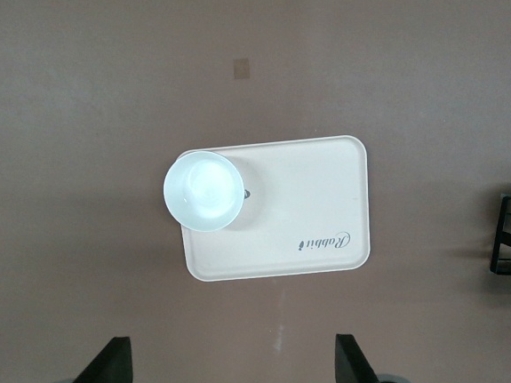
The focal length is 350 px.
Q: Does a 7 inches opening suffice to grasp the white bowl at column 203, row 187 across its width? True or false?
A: True.
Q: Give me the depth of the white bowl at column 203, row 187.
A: 21.3 inches.
